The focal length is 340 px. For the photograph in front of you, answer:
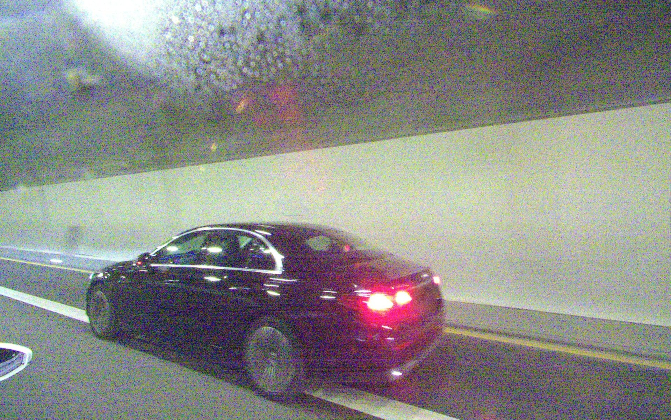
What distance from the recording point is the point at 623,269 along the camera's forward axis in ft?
16.6

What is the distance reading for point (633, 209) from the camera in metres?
5.09

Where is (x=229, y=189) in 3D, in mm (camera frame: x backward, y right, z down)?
(-9579, -2959, -722)

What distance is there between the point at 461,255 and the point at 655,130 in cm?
323

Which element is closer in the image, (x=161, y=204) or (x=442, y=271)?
(x=442, y=271)

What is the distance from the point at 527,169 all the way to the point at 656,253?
206cm

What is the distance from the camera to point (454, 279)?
20.6 feet

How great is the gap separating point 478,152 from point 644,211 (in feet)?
8.15

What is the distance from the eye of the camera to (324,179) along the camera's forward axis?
311 inches

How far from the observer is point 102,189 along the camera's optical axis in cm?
1322

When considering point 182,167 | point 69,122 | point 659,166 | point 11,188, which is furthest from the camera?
point 11,188

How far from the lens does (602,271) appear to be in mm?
5183

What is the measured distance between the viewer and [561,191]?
5544 millimetres

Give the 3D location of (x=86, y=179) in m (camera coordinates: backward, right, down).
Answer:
(-13.69, -9.96, -1.41)

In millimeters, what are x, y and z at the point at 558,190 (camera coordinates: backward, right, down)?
(-5573, 3615, -409)

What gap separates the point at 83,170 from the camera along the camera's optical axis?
44.5 feet

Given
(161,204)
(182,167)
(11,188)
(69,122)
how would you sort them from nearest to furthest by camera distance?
(182,167)
(161,204)
(69,122)
(11,188)

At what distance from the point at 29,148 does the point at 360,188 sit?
15670mm

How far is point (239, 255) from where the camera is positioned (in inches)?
131

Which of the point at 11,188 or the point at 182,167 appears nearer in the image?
the point at 182,167

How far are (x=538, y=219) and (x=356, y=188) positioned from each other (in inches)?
137

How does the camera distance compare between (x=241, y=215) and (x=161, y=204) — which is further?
(x=161, y=204)

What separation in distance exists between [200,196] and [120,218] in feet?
15.5
